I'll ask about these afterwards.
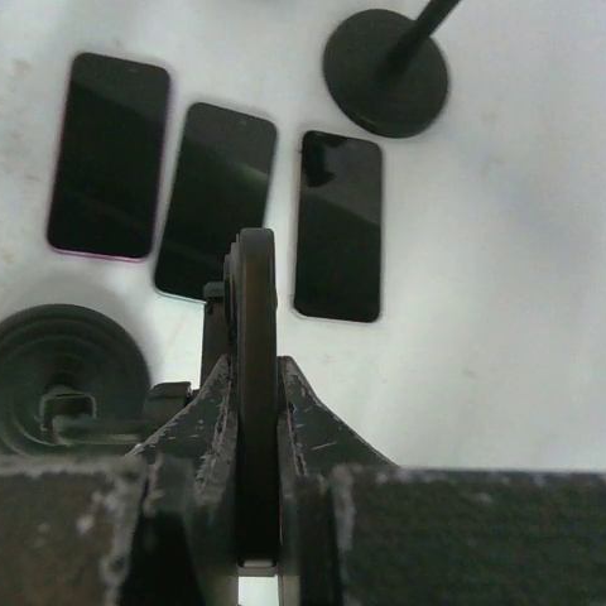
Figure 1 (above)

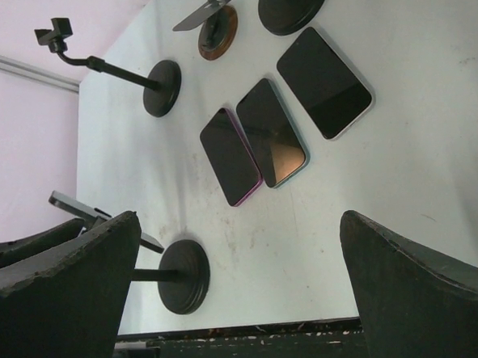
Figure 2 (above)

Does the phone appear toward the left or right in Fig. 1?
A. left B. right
A
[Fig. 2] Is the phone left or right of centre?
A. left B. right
B
